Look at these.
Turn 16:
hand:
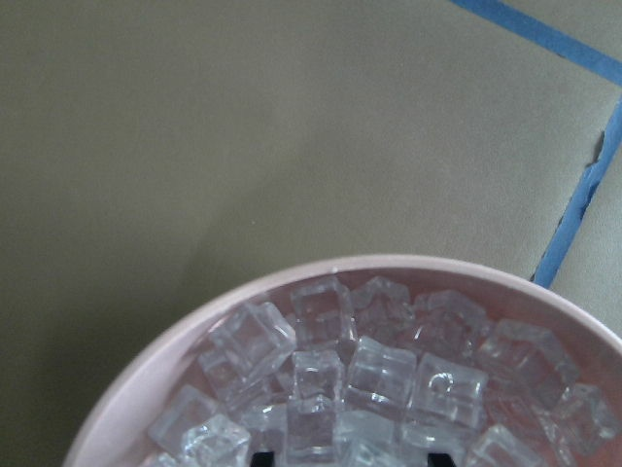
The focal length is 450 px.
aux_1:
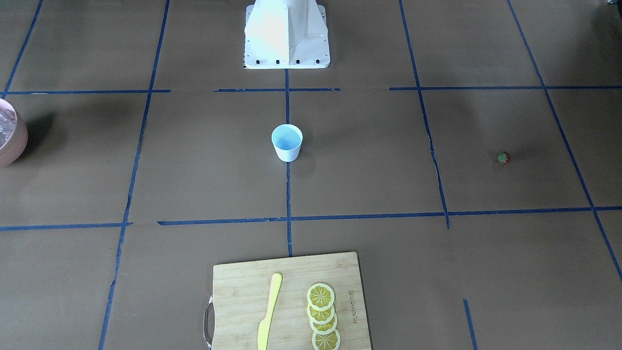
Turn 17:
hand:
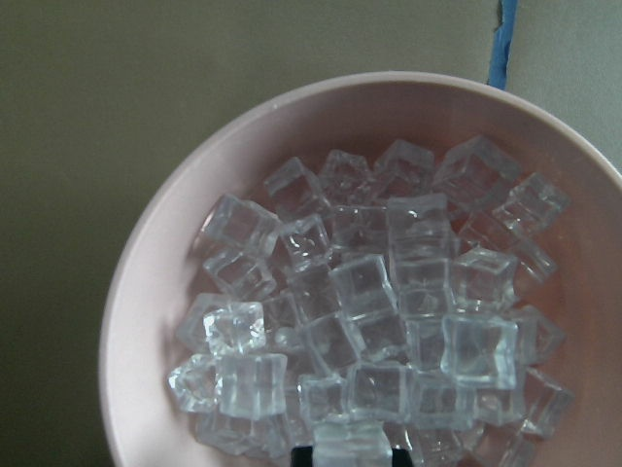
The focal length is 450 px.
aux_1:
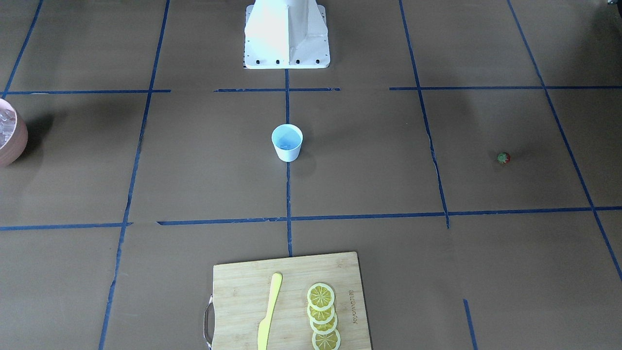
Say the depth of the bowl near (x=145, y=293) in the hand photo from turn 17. 16.5 cm
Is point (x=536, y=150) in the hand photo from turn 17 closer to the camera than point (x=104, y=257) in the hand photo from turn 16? Yep
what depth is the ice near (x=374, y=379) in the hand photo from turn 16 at 17.1 cm
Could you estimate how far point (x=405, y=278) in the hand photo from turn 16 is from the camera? 17.4 cm
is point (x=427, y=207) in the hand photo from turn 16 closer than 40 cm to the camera Yep
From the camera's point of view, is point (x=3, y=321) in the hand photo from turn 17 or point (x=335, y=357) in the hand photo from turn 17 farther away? Point (x=3, y=321) in the hand photo from turn 17
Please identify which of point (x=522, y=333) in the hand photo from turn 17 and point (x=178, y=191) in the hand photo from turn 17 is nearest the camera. Point (x=178, y=191) in the hand photo from turn 17
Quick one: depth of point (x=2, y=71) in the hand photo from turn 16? 21.3 cm
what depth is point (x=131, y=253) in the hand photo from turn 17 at 14.6 cm
